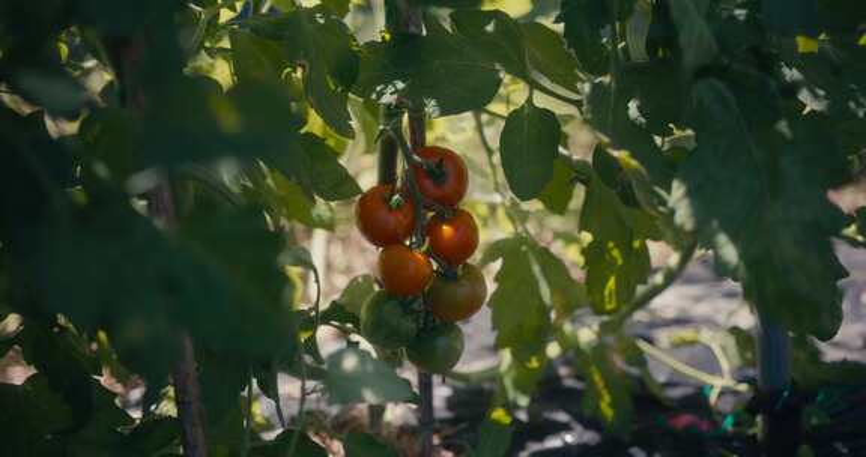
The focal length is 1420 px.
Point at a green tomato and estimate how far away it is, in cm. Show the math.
Pixel: (387, 322)
Edge pixels: (364, 302), (409, 341)
Size in the image = √((409 − 364)² + (341 − 302)²) = 60 px
True size ≈ 5.6 cm
Depth = focal length × true size ÷ size in the image = 1420 × 5.6 ÷ 60 = 132.5 cm
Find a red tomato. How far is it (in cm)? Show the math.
Pixel: (457, 295)
Edge pixels: (430, 310), (483, 280)
Size in the image = √((483 − 430)² + (310 − 280)²) = 61 px
True size ≈ 5.7 cm
Depth = focal length × true size ÷ size in the image = 1420 × 5.7 ÷ 61 = 132.7 cm
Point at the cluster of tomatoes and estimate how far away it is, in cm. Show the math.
Pixel: (418, 263)
Edge pixels: (421, 369), (427, 146)
Size in the image = √((427 − 421)² + (369 − 146)²) = 223 px
True size ≈ 20.9 cm
Depth = focal length × true size ÷ size in the image = 1420 × 20.9 ÷ 223 = 133.1 cm
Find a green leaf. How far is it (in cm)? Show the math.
Pixel: (767, 209)
Edge pixels: (704, 80), (827, 338)
Size in the image = √((827 − 704)² + (338 − 80)²) = 286 px
True size ≈ 20.9 cm
Depth = focal length × true size ÷ size in the image = 1420 × 20.9 ÷ 286 = 103.8 cm
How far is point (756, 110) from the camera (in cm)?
106.3
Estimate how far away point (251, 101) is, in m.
0.833
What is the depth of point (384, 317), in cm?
132.7
